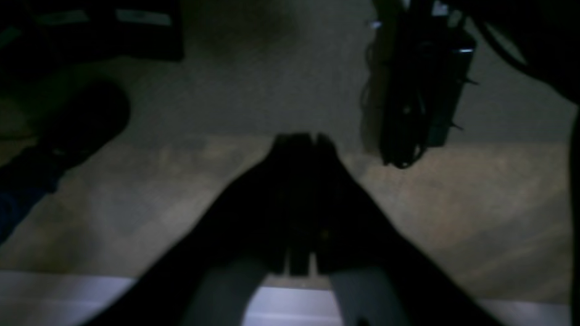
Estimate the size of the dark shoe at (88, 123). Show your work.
Actual size ≈ 19.6 cm
Endpoints: (54, 158), (122, 90)
Apparent size = √((122 − 54)² + (158 − 90)²) = 96 px
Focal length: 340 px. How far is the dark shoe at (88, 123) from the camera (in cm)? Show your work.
Depth = focal length × actual size / apparent size = 340 × 19.6 / 96 = 69.4 cm
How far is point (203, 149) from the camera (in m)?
0.777
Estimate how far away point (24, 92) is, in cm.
71.3
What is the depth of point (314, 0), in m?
0.562
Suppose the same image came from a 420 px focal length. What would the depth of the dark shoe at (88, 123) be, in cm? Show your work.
Depth = focal length × actual size / apparent size = 420 × 19.6 / 96 = 85.8 cm
